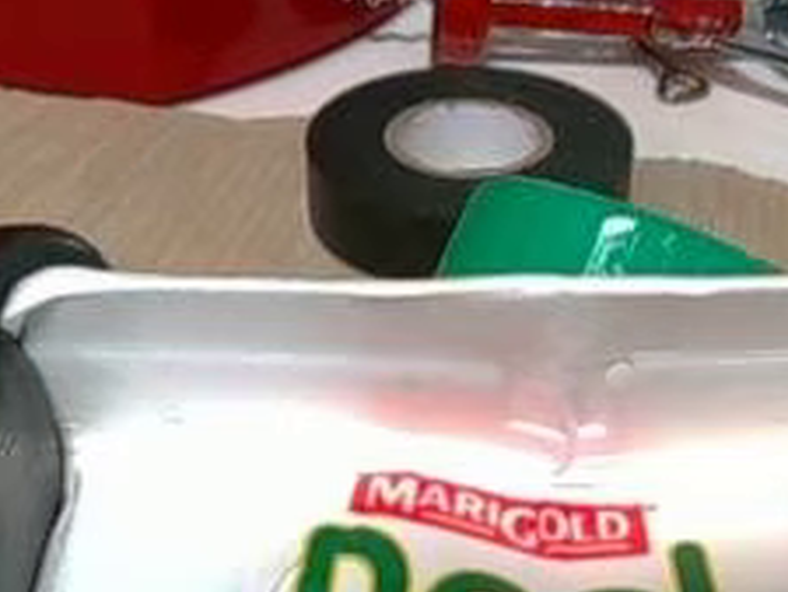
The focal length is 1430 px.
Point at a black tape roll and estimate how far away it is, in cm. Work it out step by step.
Pixel: (404, 148)
Edges: (309, 215), (596, 102)
Span in the image = √((596 − 309)² + (215 − 102)²) = 308 px
Actual span ≈ 7.3 cm
Distance from the camera = focal length × actual span / span in the image = 1430 × 7.3 / 308 = 33.9 cm
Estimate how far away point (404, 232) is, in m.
0.290
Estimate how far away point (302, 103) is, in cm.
37.1
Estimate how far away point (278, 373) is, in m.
0.084
